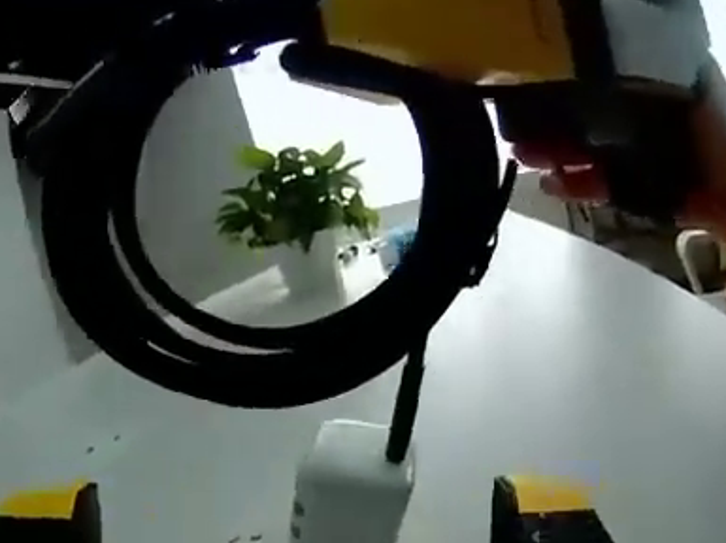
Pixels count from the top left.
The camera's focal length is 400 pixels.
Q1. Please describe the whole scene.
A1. A large black coil of cable fills much of the view, with a hand and a yellow and black device near the top right. Below it is a white block-shaped object on a white table, and a leafy plant in a white pot stands behind. Two black and yellow gripper tips show at the bottom edge.

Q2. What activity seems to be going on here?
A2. Someone seems to be handling a coil of black cable above a white table, though the exact goal isn't clear.

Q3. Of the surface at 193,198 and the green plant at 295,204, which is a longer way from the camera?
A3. The surface at 193,198.

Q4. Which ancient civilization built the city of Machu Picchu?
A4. Machu Picchu was built by the Inca in the 15th century, so it is not truly ancient.

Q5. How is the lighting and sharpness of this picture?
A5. The picture is soft and blurry, with a very bright background that leaves the nearer objects dark.

